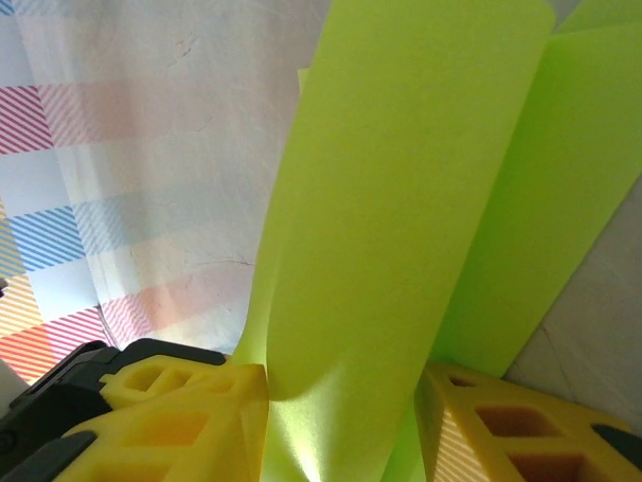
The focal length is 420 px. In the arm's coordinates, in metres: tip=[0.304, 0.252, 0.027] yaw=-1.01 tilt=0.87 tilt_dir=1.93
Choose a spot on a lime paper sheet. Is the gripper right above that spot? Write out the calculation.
Lime paper sheet: at (392, 159)
Going straight down, the gripper lands at: (340, 386)
Offset right in the image: about 0.013 m
Offset up in the image: about 0.052 m
Image right, in the arm's axes = (cos(yaw), sin(yaw)) = (cos(-1.01), sin(-1.01)) = (0.532, -0.847)
Image up, in the arm's axes = (-sin(yaw), cos(yaw)) = (0.847, 0.532)
Move = offset right * image right + offset up * image up = 0.013 * (0.532, -0.847) + 0.052 * (0.847, 0.532) = (0.051, 0.017) m
New position = tip + move = (0.304, 0.252) + (0.051, 0.017) = (0.355, 0.269) m
Length of the move = sqrt(0.051^2 + 0.017^2) = 0.054 m
Lined up (within 0.02 m)? 0.054 >= 0.02, so no
